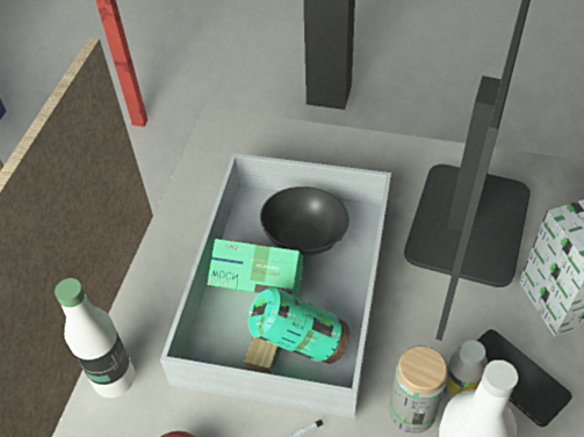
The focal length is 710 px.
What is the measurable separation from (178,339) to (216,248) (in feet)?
0.46

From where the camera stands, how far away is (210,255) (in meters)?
1.09

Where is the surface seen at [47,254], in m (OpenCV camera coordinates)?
(-0.425, 0.062, 1.227)

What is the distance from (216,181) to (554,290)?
0.57 metres

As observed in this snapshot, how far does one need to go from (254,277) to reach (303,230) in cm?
15.6

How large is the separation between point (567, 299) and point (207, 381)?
19.55 inches

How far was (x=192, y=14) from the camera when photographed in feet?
9.25

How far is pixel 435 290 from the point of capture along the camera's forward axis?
107.1 cm

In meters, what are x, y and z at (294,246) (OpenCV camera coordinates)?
(0.004, 0.043, 1.104)

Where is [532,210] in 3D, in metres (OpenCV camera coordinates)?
(0.394, -0.013, 1.159)

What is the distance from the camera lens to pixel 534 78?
8.241 feet

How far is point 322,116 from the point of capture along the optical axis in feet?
7.97

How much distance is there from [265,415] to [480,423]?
34.2 centimetres

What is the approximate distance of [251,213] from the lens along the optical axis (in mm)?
1172

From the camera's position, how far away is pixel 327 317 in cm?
95.8

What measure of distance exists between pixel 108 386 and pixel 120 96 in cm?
174.8

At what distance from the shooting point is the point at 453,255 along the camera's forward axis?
43.19 inches

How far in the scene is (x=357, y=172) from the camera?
1.13m
